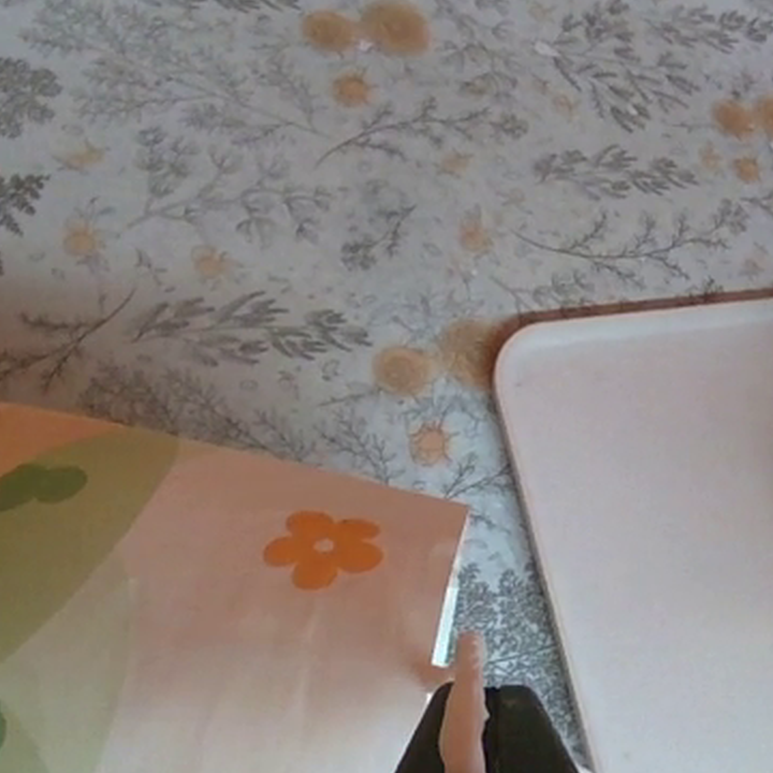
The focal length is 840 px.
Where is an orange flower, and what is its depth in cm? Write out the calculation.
Pixel: (396, 28)
Edges: (363, 28), (428, 28)
Apparent size = 428 − 363 = 65 px
True size ≈ 3.8 cm
Distance from the camera = focal length × true size / apparent size = 840 × 3.8 / 65 = 49.1 cm
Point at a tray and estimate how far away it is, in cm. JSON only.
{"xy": [759, 482], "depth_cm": 45.2}
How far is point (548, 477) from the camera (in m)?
0.415
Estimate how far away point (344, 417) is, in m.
0.395
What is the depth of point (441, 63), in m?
0.477
